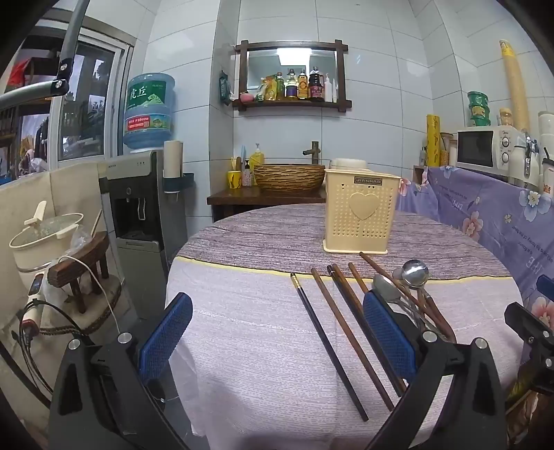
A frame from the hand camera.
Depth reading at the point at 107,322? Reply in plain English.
Close to 383 millimetres.
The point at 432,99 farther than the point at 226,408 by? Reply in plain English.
922 millimetres behind.
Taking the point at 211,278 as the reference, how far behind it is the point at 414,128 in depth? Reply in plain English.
That's about 850 millimetres.
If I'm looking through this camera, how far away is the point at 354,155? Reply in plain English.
1296 millimetres.
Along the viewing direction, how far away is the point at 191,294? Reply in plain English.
The camera is 272 millimetres from the point at 191,294.
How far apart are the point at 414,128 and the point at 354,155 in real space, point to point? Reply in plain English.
About 539 millimetres.
